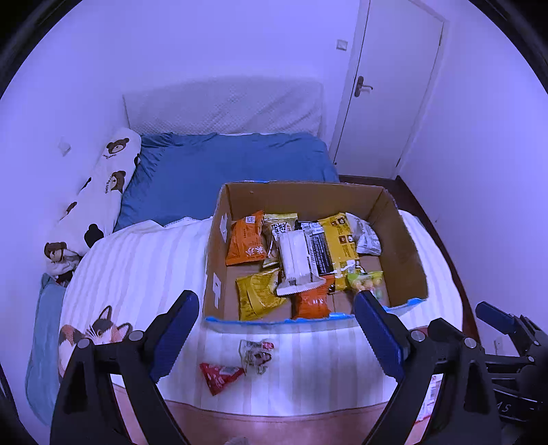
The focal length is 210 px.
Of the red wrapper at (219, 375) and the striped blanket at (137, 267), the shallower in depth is the red wrapper.
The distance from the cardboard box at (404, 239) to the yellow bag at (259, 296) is 27.9 centimeters.
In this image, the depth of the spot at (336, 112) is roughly 147.1 centimeters.
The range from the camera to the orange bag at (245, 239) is 38.0 centimeters.
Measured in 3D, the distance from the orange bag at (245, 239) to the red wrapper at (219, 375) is 24.0 centimeters.
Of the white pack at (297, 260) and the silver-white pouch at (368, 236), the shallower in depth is the white pack.
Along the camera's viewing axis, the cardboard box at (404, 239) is 33.6 centimeters out.
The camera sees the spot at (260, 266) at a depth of 39.2 centimeters.
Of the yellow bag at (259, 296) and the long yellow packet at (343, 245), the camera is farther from the long yellow packet.
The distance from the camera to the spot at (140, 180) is 103.7 centimeters.
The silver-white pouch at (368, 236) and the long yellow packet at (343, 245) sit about 6.6 centimeters from each other.
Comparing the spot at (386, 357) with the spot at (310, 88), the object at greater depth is the spot at (310, 88).
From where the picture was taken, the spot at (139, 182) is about 102.6 centimeters away.
